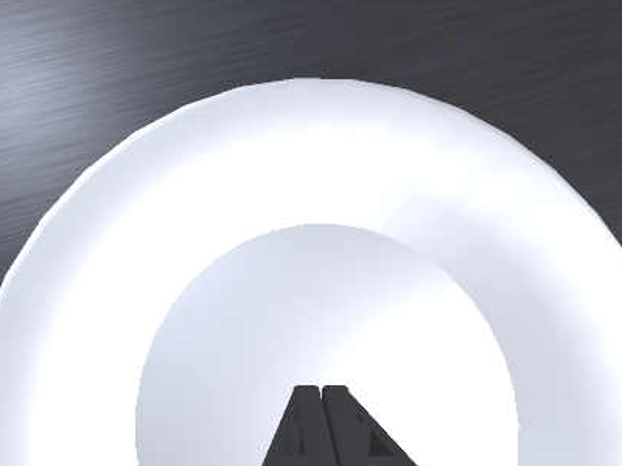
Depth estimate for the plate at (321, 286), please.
0.205 m.
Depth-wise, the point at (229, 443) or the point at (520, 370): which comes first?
The point at (229, 443).
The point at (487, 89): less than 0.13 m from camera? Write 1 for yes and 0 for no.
0
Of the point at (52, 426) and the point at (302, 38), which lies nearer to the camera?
The point at (52, 426).
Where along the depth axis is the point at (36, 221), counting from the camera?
0.184 m.
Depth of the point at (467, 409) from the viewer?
0.213 m.
